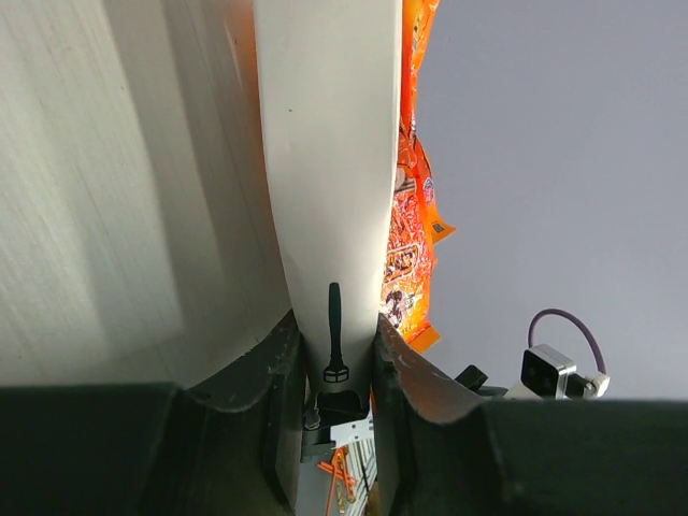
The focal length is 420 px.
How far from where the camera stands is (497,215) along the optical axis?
2.354ft

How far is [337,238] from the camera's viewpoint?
0.337 ft

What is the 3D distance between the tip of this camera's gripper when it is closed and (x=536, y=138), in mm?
625

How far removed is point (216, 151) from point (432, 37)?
652 millimetres

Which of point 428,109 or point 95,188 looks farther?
point 428,109

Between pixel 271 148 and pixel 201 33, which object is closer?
pixel 271 148

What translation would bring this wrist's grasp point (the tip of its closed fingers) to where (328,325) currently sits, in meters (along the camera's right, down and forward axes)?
(-0.003, -0.002, -0.037)

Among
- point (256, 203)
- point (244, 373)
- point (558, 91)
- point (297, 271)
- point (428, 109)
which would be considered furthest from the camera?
point (428, 109)

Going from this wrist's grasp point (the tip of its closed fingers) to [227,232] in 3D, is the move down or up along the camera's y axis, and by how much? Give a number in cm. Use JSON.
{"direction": "up", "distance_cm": 2.8}

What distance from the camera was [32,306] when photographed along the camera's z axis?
0.08 meters

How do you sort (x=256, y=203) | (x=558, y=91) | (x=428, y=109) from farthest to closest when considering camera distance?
(x=428, y=109)
(x=558, y=91)
(x=256, y=203)

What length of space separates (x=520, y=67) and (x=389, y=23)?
0.64 metres

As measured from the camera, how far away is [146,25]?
101 millimetres

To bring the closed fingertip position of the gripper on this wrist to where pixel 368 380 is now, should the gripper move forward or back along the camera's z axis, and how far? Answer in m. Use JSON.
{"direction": "back", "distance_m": 0.025}

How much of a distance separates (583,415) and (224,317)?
111mm

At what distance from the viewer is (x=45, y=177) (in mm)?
84

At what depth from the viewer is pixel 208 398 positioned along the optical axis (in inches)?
2.75

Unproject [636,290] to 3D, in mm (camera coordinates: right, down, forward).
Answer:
(473, 47, 673)

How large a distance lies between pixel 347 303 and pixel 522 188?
0.66m

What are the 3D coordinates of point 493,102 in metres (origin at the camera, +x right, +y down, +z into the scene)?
(0.235, -0.252, 0.659)

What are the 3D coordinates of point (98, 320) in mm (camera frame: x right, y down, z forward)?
(-55, 13, 93)

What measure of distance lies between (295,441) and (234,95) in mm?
101

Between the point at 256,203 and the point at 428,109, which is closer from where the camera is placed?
the point at 256,203

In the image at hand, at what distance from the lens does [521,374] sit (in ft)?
1.33

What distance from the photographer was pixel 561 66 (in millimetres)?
606

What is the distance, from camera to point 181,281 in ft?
0.37

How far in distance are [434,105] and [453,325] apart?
1.331 feet
